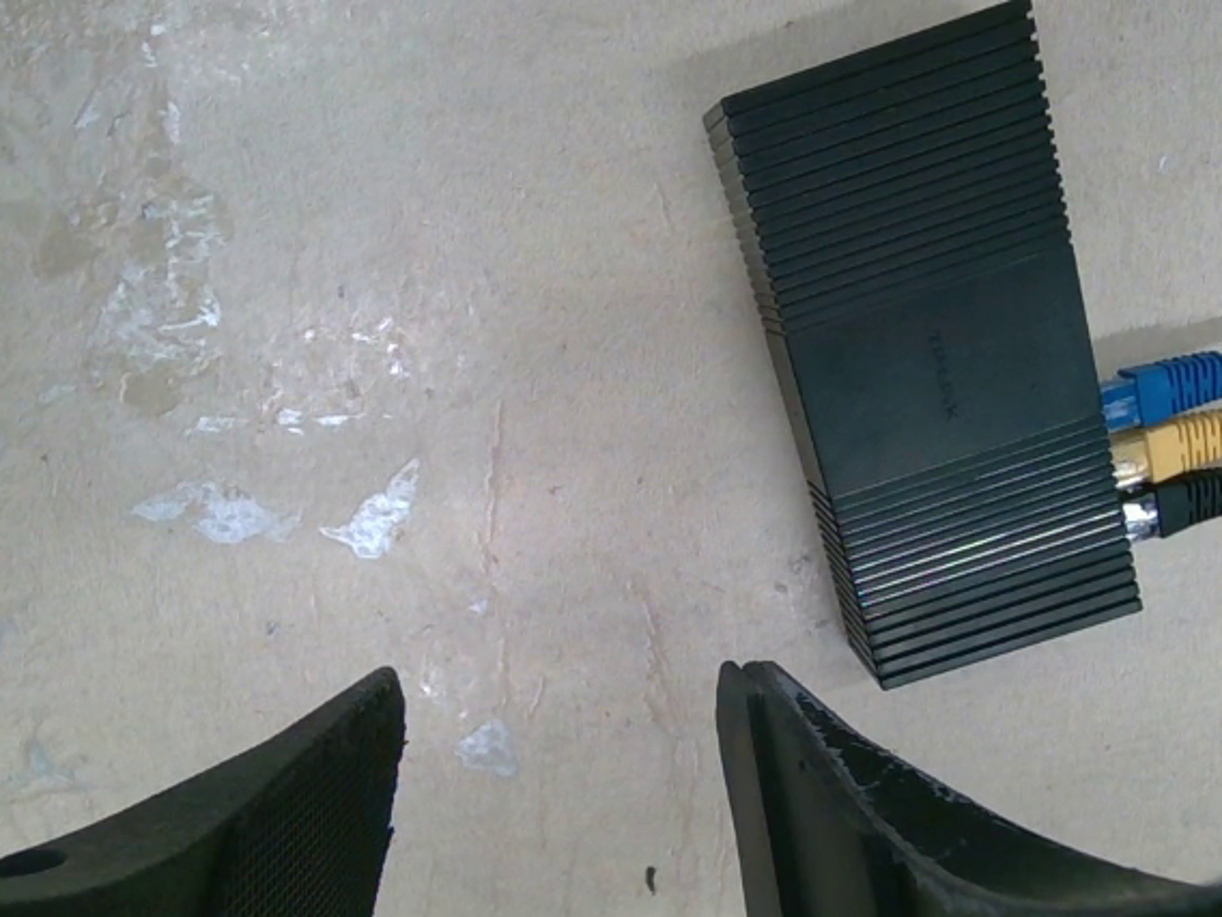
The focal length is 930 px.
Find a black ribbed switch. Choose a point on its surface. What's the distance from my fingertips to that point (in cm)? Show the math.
Where the fingertips would meet: pixel (577, 676), depth ~ 14.8 cm
Black ribbed switch: pixel (883, 151), depth ~ 19.1 cm
Ahead = object depth - fingertip depth = 19.1 - 14.8 = 4.3 cm
Right of the fingertips ~ 6.1 cm
Down from the fingertips ~ -10.2 cm
Total distance = sqrt(ahead**2 + right**2 + down**2) = sqrt(4.3**2 + 6.1**2 + (-10.2)**2) = 12.6 cm
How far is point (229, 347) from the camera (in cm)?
22.3
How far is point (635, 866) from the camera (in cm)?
26.7
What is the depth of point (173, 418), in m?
0.228
